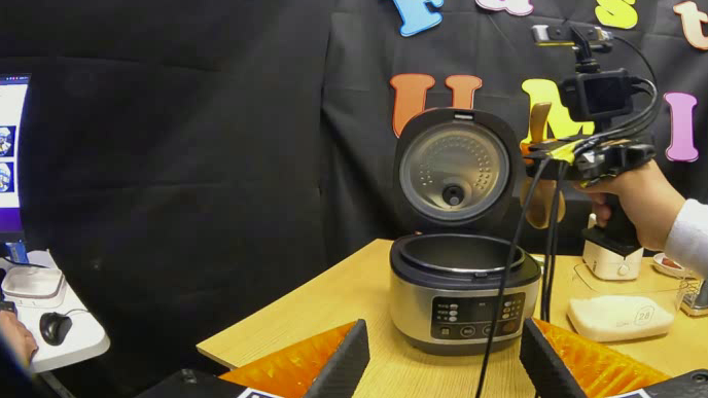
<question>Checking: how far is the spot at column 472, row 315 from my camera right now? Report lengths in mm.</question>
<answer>372</answer>
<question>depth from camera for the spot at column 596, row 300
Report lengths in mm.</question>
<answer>434</answer>
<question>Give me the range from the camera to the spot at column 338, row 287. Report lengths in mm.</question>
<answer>672</answer>
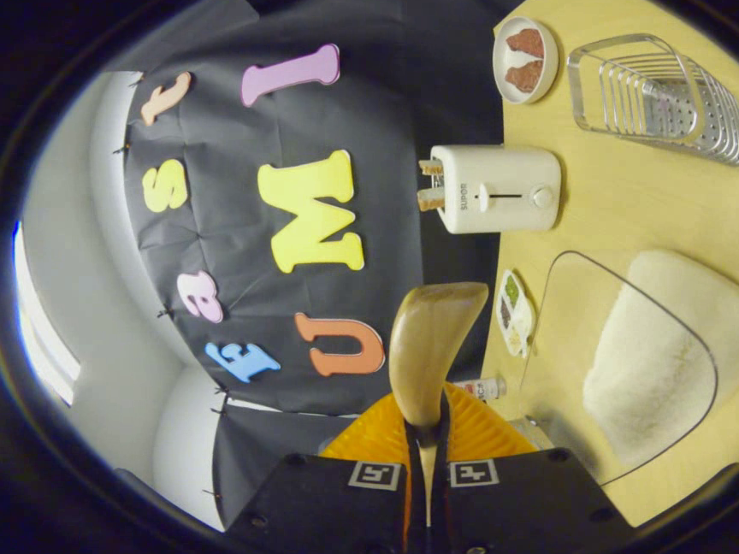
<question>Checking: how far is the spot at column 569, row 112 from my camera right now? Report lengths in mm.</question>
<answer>223</answer>
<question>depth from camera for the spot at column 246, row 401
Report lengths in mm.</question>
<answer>1168</answer>
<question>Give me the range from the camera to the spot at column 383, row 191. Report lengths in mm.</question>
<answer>652</answer>
